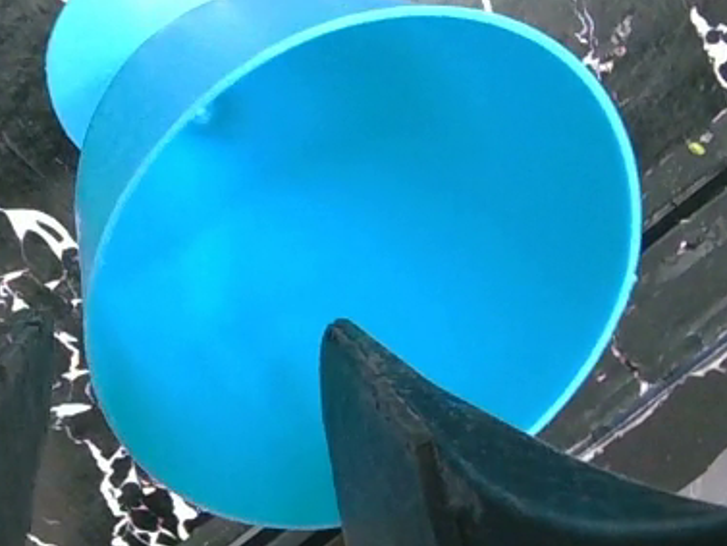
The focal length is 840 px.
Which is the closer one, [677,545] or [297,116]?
[677,545]

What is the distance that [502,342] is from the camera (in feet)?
0.489

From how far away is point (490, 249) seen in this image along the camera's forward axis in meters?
0.153

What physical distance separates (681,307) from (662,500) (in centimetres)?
32.2

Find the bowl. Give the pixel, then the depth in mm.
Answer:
[359, 205], 175 mm

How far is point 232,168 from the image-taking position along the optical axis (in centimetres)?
18.8

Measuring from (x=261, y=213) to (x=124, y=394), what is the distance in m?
0.073

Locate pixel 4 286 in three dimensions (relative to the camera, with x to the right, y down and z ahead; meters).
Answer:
(-0.120, 0.005, 0.264)

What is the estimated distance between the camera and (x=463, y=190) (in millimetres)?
156

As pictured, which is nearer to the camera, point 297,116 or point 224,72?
point 224,72

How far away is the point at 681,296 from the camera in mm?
379

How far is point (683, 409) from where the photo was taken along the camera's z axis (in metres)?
0.401

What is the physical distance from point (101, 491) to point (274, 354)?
17.8 centimetres

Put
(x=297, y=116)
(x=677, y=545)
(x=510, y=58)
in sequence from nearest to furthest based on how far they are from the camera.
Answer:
1. (x=677, y=545)
2. (x=510, y=58)
3. (x=297, y=116)

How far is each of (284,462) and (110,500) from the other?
0.197 meters

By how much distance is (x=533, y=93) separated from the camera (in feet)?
0.430

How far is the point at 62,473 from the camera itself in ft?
0.980

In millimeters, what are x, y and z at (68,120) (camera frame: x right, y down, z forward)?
(-93, -48, 250)
